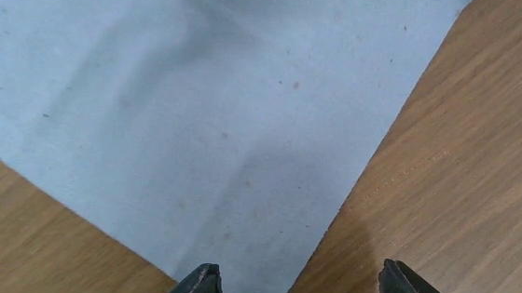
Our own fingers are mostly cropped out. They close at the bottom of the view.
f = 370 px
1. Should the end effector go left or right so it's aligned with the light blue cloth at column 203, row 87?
Left
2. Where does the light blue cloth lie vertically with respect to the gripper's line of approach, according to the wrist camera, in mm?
43 millimeters up
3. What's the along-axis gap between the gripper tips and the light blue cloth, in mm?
33 millimeters
